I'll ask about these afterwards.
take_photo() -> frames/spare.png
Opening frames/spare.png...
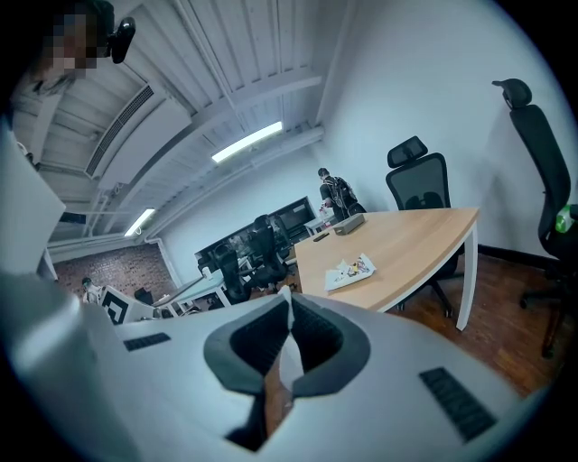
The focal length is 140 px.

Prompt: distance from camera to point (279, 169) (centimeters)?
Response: 313 centimeters

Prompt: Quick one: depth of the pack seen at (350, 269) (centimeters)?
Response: 42 centimeters

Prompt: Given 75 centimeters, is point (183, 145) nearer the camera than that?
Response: no

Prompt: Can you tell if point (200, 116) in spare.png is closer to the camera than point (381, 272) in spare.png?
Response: no

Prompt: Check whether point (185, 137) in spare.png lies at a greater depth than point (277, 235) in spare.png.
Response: no

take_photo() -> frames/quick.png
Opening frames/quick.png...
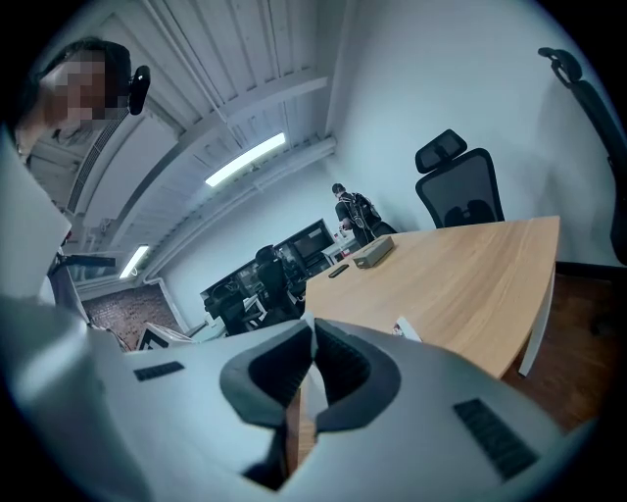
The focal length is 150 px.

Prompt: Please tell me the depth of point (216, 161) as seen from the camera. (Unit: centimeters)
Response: 195 centimeters

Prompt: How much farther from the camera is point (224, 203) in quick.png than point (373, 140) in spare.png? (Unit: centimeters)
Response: 96 centimeters

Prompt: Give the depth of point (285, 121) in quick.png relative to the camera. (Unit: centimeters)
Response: 197 centimeters

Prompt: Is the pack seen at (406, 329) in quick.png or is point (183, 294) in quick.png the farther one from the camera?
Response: point (183, 294) in quick.png

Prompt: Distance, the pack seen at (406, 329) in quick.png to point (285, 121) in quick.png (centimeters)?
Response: 292 centimeters

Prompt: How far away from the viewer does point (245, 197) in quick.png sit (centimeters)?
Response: 253 centimeters

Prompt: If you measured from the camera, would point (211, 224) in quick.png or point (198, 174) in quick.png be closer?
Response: point (198, 174) in quick.png

